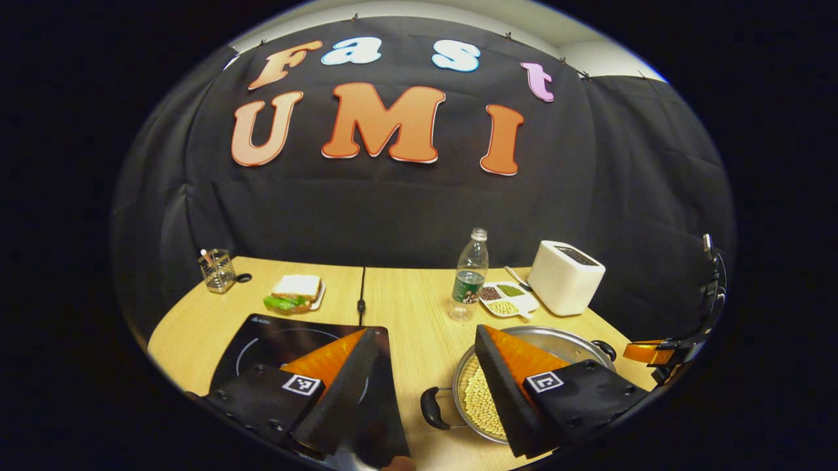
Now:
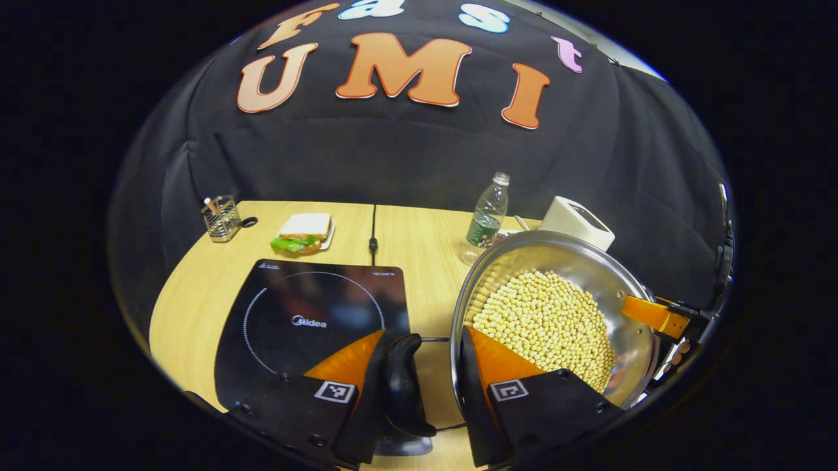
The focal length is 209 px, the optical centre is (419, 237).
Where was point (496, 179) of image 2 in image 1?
[474, 235]
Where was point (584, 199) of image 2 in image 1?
[571, 236]
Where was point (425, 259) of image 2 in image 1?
[413, 318]
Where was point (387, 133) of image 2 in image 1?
[371, 195]
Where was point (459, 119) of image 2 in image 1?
[440, 174]
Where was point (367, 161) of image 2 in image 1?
[355, 223]
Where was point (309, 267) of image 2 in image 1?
[300, 324]
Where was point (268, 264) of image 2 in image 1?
[260, 318]
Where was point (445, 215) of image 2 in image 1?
[433, 275]
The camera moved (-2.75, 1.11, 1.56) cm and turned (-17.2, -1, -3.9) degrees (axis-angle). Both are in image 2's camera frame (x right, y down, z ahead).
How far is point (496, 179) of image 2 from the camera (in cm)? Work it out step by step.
Match in image 1: (474, 235)
Lens distortion: too large to triangulate
Estimated depth ≈ 36.3 cm
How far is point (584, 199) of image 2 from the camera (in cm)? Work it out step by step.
Match in image 1: (571, 236)
Lens distortion: too large to triangulate
Estimated depth ≈ 77.3 cm
